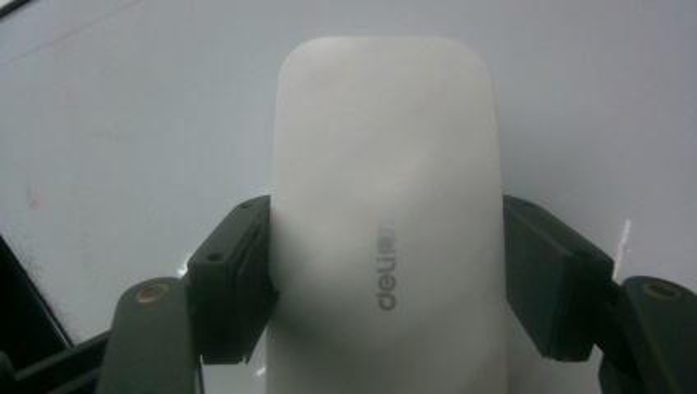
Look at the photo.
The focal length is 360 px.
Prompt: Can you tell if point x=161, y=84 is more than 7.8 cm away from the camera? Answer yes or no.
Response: Yes

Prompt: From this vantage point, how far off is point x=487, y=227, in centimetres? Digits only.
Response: 9.1

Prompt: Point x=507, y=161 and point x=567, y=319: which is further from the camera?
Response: point x=507, y=161

